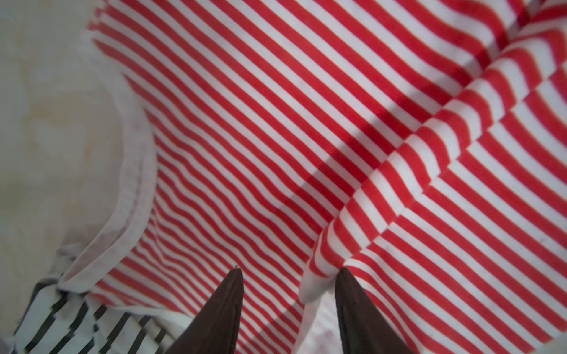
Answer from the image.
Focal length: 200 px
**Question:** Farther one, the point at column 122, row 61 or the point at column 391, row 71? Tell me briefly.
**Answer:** The point at column 122, row 61.

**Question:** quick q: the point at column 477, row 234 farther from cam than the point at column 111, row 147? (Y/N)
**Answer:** N.

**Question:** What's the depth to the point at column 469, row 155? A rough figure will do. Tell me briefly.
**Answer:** The depth is 9 centimeters.

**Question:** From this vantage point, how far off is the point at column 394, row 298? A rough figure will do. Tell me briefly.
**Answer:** Its depth is about 11 centimeters.

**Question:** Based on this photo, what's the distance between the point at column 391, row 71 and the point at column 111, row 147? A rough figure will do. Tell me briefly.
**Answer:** approx 18 centimeters

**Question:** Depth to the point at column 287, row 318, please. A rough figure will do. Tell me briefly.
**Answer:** Roughly 14 centimeters.

